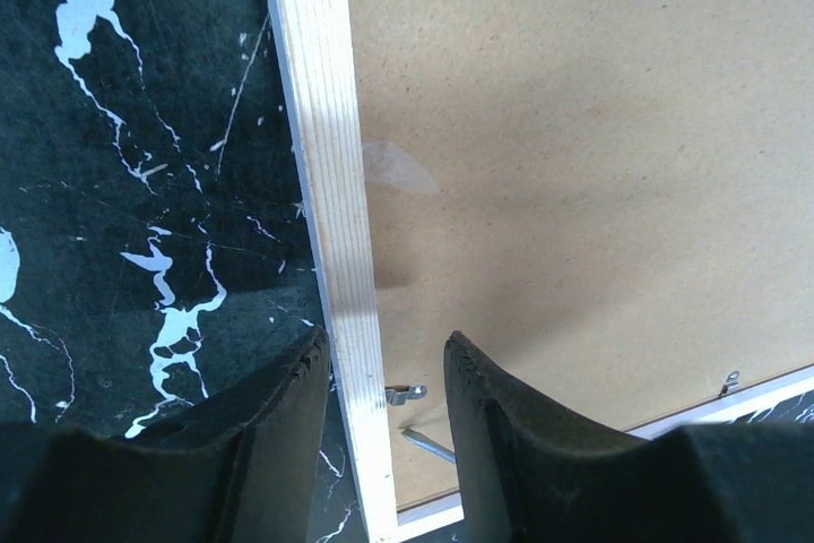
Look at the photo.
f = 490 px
- If you ran np.fliplr on the photo, which side would the plain brown backing board seen at column 639, row 246 appear on, right or left?
- Left.
- Would the centre of the photo get closer to the plain brown backing board seen at column 639, row 246 if the plain brown backing board seen at column 639, row 246 were nudged slightly leftward?
- Yes.
